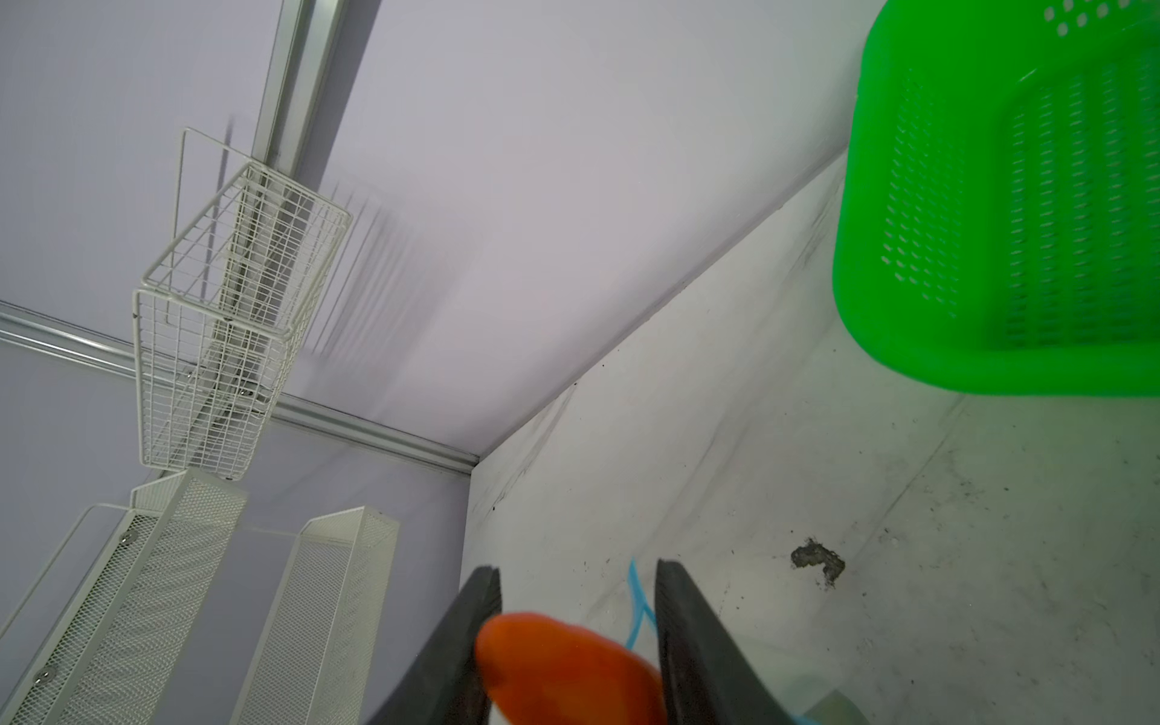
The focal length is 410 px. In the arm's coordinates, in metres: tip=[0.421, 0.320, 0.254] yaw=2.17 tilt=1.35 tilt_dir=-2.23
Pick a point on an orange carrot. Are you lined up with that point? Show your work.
Orange carrot: at (565, 671)
Spot straight below the gripper: (955, 655)
Offset right in the image: about 0.011 m (measured parallel to the ground, though from here the point appears left of the landing spot)
Offset up in the image: about -0.017 m
Image right, in the arm's axes = (cos(yaw), sin(yaw)) = (cos(2.17), sin(2.17)) = (-0.564, 0.826)
Image up, in the arm's axes = (-sin(yaw), cos(yaw)) = (-0.826, -0.564)
Move = offset right * image right + offset up * image up = 0.011 * (-0.564, 0.826) + (-0.017) * (-0.826, -0.564) = (0.008, 0.019) m
Goal = tip + move = (0.421, 0.320) + (0.008, 0.019) = (0.429, 0.339) m
Distance to move = sqrt(0.008^2 + 0.019^2) = 0.021 m
Lined up (within 0.02 m)? 0.021 >= 0.02, so no
